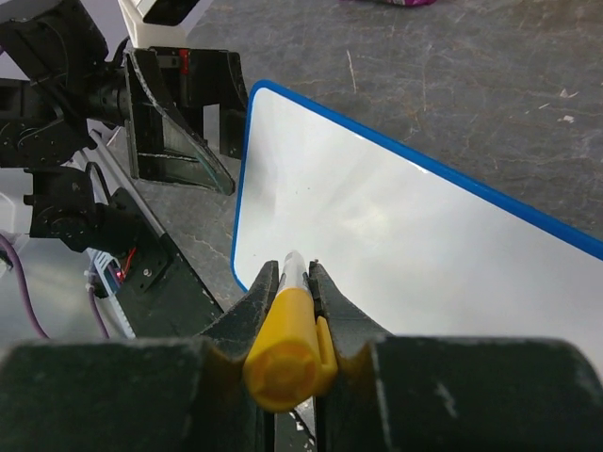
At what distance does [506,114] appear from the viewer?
33.1 cm

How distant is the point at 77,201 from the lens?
43.3 cm

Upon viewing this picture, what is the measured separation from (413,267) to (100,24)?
687 millimetres

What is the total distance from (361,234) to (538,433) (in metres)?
0.215

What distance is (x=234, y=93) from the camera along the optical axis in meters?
0.352

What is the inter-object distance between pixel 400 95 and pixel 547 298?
11.28 inches

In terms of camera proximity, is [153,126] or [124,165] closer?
[153,126]

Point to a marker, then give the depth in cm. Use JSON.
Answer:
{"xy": [285, 344], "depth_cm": 6.7}

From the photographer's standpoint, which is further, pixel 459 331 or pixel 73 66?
pixel 73 66

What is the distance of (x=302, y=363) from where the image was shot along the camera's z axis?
65 mm

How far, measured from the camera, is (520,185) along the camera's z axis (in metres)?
0.307

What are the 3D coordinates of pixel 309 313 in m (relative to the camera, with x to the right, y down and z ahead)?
(0.002, 0.021, 0.088)

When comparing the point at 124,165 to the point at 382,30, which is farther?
the point at 124,165

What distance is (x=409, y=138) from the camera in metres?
0.372

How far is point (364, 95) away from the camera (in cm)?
41.8

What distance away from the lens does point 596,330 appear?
153mm

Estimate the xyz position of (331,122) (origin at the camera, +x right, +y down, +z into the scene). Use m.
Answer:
(0.021, -0.068, 0.241)

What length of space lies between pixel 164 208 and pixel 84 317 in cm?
20.4
